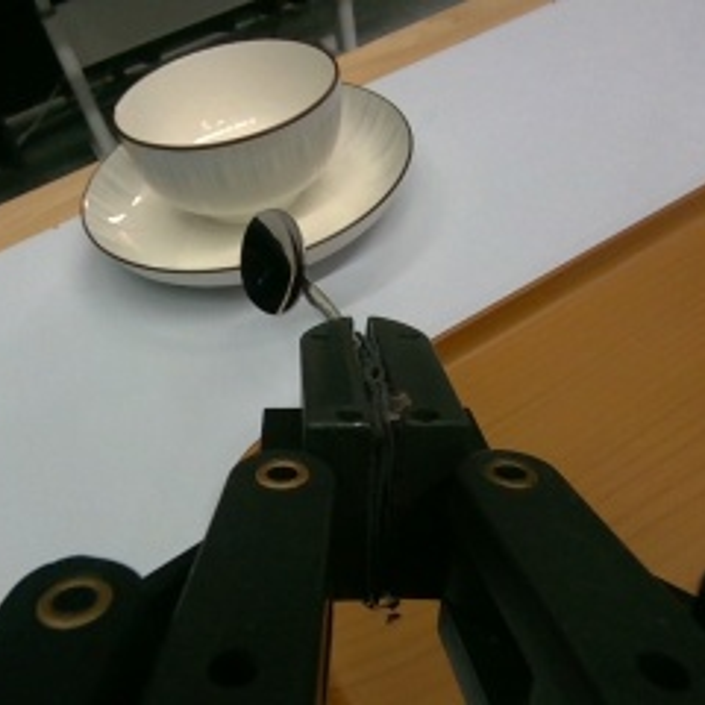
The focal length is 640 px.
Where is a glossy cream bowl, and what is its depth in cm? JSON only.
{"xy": [227, 118], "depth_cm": 36.3}
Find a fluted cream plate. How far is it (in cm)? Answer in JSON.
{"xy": [177, 245], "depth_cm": 34.1}
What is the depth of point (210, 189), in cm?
29.7
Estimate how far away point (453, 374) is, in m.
0.26
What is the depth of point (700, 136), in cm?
33.9
